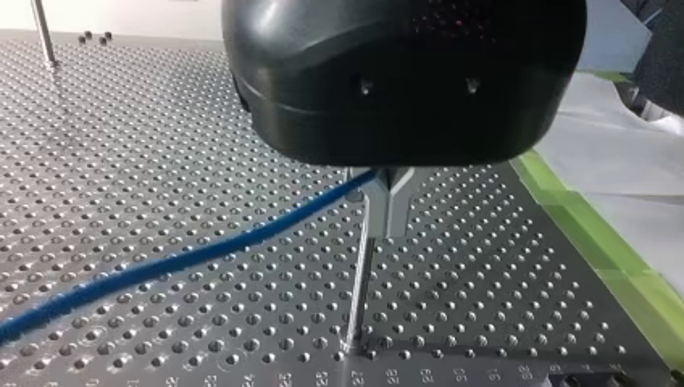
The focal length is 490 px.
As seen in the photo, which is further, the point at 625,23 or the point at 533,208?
the point at 625,23

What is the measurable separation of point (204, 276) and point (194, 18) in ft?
2.539

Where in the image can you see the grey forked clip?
(389, 200)

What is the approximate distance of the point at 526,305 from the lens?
13.24 inches

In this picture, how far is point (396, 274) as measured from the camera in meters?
0.354

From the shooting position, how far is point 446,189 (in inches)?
18.13

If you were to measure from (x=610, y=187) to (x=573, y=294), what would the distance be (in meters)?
0.196

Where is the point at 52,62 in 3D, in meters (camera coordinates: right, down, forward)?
(-0.385, -0.191, 0.640)

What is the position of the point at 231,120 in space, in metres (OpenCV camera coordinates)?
(-0.130, -0.099, 0.549)

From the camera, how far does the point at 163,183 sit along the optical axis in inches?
16.79

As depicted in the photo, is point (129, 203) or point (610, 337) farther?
point (129, 203)

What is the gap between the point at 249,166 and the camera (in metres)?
0.463

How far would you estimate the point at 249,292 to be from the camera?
0.323 metres

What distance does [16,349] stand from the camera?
269 mm

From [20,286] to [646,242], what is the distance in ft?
1.547

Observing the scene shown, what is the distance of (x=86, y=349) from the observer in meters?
0.273

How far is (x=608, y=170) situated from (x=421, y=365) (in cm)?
37.7

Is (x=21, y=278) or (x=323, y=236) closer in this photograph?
(x=21, y=278)
